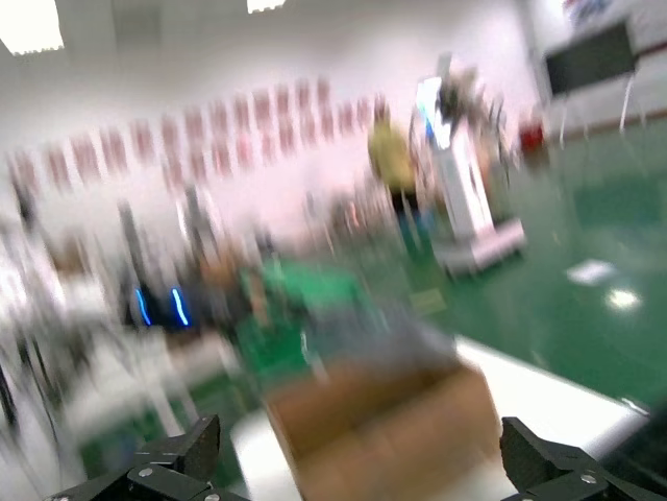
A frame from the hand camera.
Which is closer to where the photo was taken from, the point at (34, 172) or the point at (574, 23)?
The point at (34, 172)

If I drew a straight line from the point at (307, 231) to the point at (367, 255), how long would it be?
1.75 metres

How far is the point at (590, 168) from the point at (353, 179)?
3.47 metres

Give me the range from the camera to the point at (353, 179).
7.00 metres

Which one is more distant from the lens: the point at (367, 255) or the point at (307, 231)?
The point at (307, 231)

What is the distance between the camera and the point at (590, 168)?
5.34 metres

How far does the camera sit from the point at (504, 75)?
8.01 metres

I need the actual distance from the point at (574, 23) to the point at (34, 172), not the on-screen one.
8.69 metres

